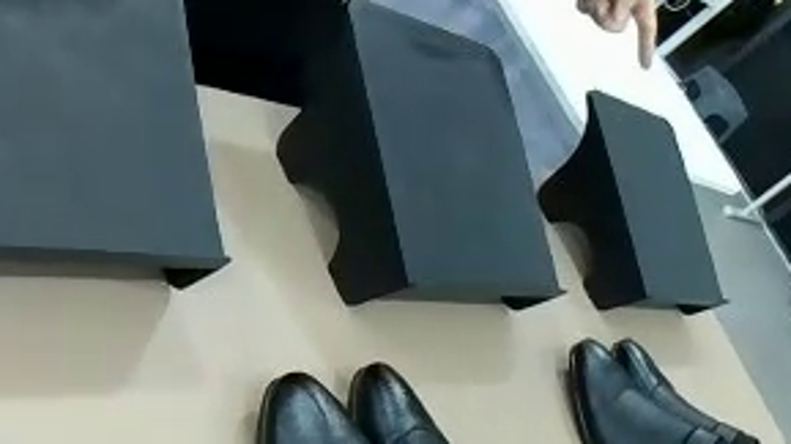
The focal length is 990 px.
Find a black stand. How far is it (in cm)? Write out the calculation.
Location: (625, 190)
Endpoints: (589, 114), (652, 304)
Size in the image = sqrt((652 - 589)^2 + (304 - 114)^2) = 200 px
True size: about 22.1 cm
Distance = focal length * true size / size in the image = 990 * 22.1 / 200 = 109.4 cm
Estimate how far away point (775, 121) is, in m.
5.036
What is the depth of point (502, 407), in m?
0.823
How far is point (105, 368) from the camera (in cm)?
54.3
